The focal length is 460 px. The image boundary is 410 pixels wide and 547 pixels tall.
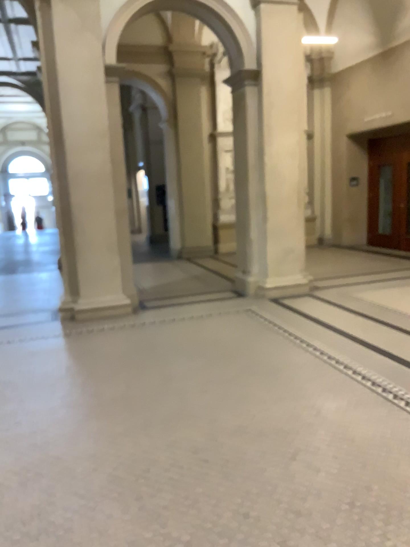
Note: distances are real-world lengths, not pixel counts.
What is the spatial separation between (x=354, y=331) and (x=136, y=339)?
230cm

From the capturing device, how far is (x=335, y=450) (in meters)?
2.75

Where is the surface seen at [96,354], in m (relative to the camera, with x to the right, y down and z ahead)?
(-1.06, 0.86, 4.56)

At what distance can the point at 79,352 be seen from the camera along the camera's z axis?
464cm

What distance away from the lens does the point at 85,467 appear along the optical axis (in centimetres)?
269

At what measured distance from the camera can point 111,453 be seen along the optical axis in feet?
9.28

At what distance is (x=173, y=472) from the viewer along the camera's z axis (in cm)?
262

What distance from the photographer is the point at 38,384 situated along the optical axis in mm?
3906

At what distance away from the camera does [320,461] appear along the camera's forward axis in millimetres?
2652

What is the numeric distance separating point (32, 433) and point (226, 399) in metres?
1.38

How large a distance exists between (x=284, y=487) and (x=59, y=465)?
1.30 metres

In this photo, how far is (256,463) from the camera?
266 cm

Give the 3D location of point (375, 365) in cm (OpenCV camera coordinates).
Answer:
(147, 84, 397)

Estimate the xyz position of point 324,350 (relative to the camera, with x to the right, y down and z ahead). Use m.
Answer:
(1.14, 0.79, 4.39)

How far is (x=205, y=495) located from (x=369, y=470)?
0.92 metres

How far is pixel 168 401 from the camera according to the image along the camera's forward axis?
11.5 feet

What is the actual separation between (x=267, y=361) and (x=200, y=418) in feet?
3.87
